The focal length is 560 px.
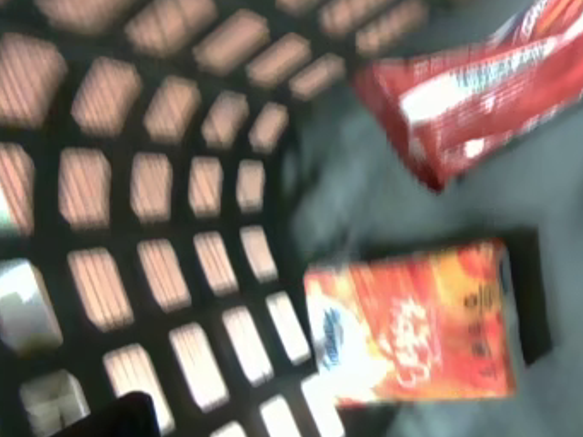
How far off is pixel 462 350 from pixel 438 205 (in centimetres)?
5.9

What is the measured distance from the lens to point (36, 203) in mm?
165

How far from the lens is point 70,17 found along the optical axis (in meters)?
0.148

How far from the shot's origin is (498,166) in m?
0.194

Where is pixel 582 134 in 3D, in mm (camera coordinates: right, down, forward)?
(99, -29, 176)

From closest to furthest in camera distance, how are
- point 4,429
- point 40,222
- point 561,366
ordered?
point 4,429, point 40,222, point 561,366

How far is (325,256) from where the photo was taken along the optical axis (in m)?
0.238

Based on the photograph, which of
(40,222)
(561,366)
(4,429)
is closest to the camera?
(4,429)

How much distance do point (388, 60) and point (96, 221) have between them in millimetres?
112

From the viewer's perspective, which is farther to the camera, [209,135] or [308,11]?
[209,135]

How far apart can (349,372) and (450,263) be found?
0.183 feet

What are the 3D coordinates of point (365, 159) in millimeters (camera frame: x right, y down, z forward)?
(30, -24, 225)

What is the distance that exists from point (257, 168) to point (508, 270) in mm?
107

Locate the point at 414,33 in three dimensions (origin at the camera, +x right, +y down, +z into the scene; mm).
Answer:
(44, -66, 195)

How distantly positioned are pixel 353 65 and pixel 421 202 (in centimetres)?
5.8

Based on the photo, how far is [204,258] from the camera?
0.207 metres

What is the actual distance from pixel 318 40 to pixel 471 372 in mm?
121

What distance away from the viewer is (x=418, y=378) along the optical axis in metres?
0.184

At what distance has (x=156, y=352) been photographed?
180 millimetres

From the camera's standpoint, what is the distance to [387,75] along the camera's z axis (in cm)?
19.0

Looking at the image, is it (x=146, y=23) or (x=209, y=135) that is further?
(x=209, y=135)

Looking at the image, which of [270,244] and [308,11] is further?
[270,244]

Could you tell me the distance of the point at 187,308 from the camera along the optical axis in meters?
0.194
